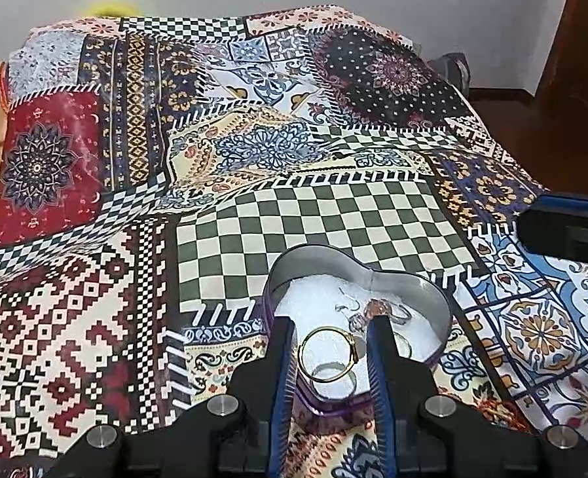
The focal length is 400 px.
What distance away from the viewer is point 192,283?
238 mm

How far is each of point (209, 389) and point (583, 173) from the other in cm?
199.5

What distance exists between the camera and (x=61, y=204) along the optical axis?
435 mm

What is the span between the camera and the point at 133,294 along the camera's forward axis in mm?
238

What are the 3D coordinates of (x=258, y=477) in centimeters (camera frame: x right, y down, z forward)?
(-0.8, 4.6, 6.8)

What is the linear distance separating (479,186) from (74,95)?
0.509 m

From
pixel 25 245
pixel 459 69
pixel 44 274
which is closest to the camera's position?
pixel 44 274

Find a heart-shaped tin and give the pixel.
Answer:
[433,307]

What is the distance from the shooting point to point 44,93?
44.9 cm

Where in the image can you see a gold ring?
[329,355]

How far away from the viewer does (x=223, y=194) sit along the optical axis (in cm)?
32.2

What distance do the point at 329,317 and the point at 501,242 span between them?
0.171 metres

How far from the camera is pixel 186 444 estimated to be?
7.0 centimetres

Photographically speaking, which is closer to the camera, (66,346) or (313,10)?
(66,346)

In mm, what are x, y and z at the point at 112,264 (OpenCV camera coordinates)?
(-120, 17, 246)

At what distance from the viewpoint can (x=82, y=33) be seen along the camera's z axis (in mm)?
520

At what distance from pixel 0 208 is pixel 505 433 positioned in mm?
557

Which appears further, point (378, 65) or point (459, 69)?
point (459, 69)

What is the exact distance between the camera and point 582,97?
1.523 m
